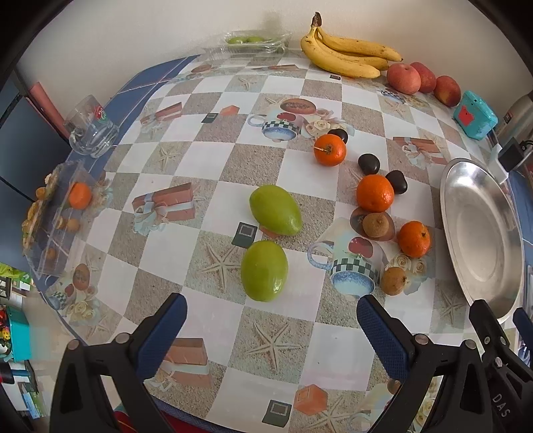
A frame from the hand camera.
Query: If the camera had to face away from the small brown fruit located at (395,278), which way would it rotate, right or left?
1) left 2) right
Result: 1) left
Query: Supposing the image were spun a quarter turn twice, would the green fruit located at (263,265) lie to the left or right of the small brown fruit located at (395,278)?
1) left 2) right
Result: 2) right
